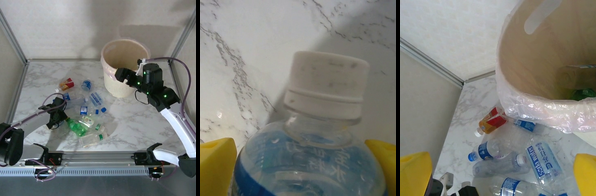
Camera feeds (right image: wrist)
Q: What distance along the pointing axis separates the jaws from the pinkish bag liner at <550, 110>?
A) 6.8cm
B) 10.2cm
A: A)
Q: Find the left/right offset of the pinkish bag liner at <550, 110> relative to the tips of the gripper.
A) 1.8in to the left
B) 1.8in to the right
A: B)
